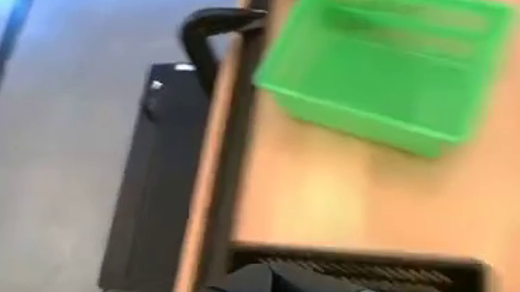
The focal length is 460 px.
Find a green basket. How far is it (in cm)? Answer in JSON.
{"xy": [378, 68], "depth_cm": 41.5}
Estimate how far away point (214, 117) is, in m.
0.435
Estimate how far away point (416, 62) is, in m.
0.407
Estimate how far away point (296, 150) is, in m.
0.409
